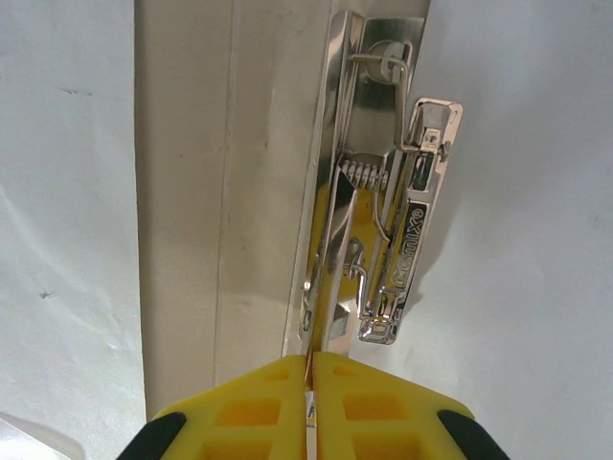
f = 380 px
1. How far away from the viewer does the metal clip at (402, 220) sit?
approximately 8.8 cm
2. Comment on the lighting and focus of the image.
The lighting is adequate with some bright reflections on the metal, and the image is reasonably clear though slightly soft.
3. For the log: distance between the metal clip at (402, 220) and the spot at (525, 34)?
approximately 4.7 cm
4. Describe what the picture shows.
A yellow two-fingered gripper is positioned at the end of a shiny metal lever clip mounted on a beige strip, with pale, whitish surfaces on both sides.
